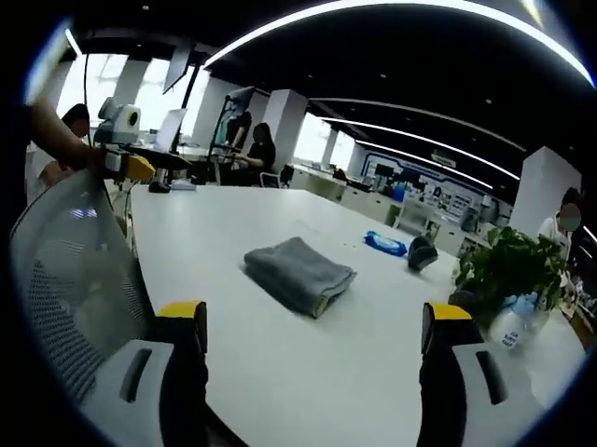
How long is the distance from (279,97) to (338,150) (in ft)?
8.41

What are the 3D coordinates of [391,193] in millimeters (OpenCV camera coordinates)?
(1588, -477, 3560)

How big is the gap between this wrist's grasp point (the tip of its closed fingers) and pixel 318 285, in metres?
0.22

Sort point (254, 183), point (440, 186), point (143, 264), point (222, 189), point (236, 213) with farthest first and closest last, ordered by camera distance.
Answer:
point (440, 186) > point (254, 183) > point (222, 189) > point (236, 213) > point (143, 264)

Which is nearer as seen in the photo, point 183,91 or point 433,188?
point 183,91

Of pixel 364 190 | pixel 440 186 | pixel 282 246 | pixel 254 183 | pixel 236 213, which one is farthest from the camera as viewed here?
pixel 440 186

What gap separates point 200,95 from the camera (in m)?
3.55

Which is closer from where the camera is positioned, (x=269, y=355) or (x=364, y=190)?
(x=269, y=355)

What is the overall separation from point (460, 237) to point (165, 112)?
5.89 m

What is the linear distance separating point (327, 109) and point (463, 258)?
6.02m

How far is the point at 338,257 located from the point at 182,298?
0.42 meters

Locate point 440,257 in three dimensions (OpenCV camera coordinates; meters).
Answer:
(0.654, 0.197, 0.809)

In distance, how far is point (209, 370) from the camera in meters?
0.16

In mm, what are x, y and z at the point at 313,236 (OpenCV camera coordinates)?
(17, 61, 661)

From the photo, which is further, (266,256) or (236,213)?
(236,213)

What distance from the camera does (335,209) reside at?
1.15 metres

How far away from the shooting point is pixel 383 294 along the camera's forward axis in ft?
1.37

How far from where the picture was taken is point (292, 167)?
3.72 meters

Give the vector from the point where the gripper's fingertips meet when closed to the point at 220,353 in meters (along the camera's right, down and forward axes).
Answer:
(-0.122, 0.115, 0.058)

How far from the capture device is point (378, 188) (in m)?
3.91

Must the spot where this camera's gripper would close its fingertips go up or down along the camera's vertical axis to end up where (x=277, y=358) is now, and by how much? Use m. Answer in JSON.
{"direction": "down", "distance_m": 0.128}

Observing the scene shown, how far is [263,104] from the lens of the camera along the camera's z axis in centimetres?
474.9

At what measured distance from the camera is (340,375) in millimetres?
198

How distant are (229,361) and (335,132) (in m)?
6.48

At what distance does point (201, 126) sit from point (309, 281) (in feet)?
16.58

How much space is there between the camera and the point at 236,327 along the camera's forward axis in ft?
0.77

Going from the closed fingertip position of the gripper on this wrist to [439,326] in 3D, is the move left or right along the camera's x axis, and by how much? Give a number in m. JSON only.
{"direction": "right", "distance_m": 0.054}
